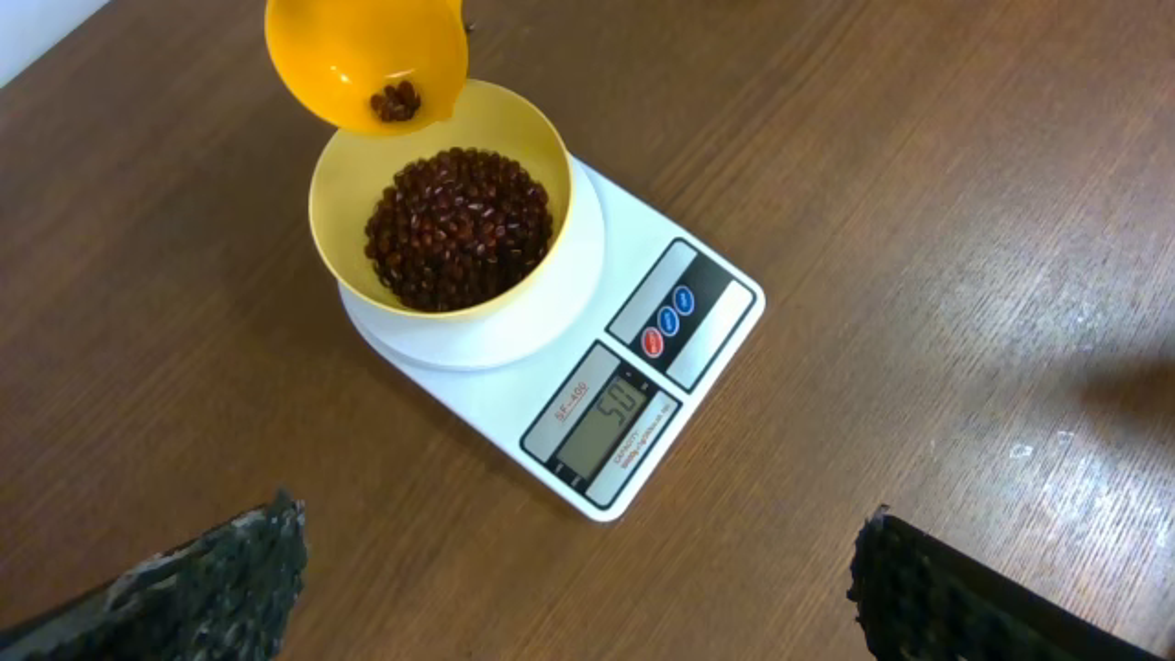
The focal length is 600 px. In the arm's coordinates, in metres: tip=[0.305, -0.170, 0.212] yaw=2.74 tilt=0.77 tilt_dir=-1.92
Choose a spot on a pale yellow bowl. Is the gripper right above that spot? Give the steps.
Pale yellow bowl: at (459, 230)
Going straight down, the gripper lands at: (606, 528)
Gap right in the picture ≈ -0.072 m
Gap up in the picture ≈ 0.142 m
Picture right, in the arm's axes = (cos(yaw), sin(yaw)) = (cos(2.74), sin(2.74)) = (-0.920, 0.391)
Picture up, in the arm's axes = (-sin(yaw), cos(yaw)) = (-0.391, -0.920)
Move = gap right · picture right + gap up · picture up = -0.072 · (-0.920, 0.391) + 0.142 · (-0.391, -0.920) = (0.011, -0.159) m
New position = tip + move = (0.305, -0.170) + (0.011, -0.159) = (0.316, -0.329) m
Distance to move = √(0.011² + (-0.159)²) = 0.159 m
Lined up (within 0.02 m)? 0.159 ≥ 0.02, so no
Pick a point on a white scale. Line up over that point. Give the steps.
White scale: at (606, 386)
Going straight down, the gripper lands at: (606, 528)
Gap right in the picture ≈ 0.001 m
Gap up in the picture ≈ 0.070 m
Picture right, in the arm's axes = (cos(yaw), sin(yaw)) = (cos(2.74), sin(2.74)) = (-0.920, 0.391)
Picture up, in the arm's axes = (-sin(yaw), cos(yaw)) = (-0.391, -0.920)
Move = gap right · picture right + gap up · picture up = 0.001 · (-0.920, 0.391) + 0.070 · (-0.391, -0.920) = (-0.028, -0.064) m
New position = tip + move = (0.305, -0.170) + (-0.028, -0.064) = (0.277, -0.234) m
Distance to move = √((-0.028)² + (-0.064)²) = 0.070 m
Lined up already (within 0.02 m)? 0.070 ≥ 0.02, so no
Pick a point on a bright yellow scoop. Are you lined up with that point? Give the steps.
Bright yellow scoop: at (364, 65)
Going straight down, the gripper lands at: (606, 528)
Gap right in the picture ≈ -0.090 m
Gap up in the picture ≈ 0.167 m
Picture right, in the arm's axes = (cos(yaw), sin(yaw)) = (cos(2.74), sin(2.74)) = (-0.920, 0.391)
Picture up, in the arm's axes = (-sin(yaw), cos(yaw)) = (-0.391, -0.920)
Move = gap right · picture right + gap up · picture up = -0.090 · (-0.920, 0.391) + 0.167 · (-0.391, -0.920) = (0.018, -0.189) m
New position = tip + move = (0.305, -0.170) + (0.018, -0.189) = (0.323, -0.359) m
Distance to move = √(0.018² + (-0.189)²) = 0.190 m
Lined up (within 0.02 m)? 0.190 ≥ 0.02, so no
